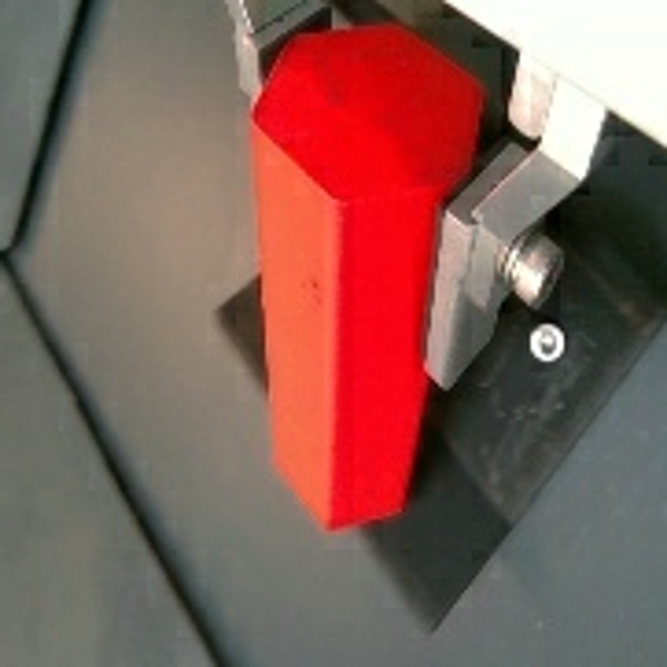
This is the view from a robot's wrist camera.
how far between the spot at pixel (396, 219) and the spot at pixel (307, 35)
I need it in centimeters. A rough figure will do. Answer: 5
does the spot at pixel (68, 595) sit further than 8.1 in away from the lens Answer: Yes
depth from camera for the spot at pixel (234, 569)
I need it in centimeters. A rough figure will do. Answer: 28
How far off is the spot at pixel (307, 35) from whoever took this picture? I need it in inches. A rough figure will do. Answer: 5
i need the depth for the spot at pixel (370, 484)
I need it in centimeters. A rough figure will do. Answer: 16
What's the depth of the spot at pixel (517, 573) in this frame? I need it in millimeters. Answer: 202
